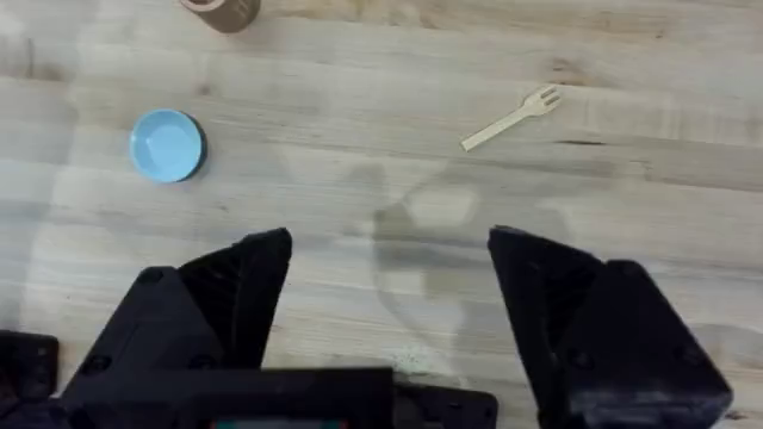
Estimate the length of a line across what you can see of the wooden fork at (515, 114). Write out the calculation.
Actual span ≈ 11.5 cm
Opposite edges: (460, 142), (561, 92)
Apparent span = sqrt((561 - 460)^2 + (142 - 92)^2) = 113 px
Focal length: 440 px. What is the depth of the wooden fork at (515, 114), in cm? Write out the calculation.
Distance = focal length * actual span / apparent span = 440 * 11.5 / 113 = 44.8 cm
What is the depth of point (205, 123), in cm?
47.7
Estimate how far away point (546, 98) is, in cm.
45.3
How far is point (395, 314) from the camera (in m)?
0.48
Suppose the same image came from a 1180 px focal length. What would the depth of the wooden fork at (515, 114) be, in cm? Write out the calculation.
Distance = focal length * actual span / apparent span = 1180 * 11.5 / 113 = 120.1 cm
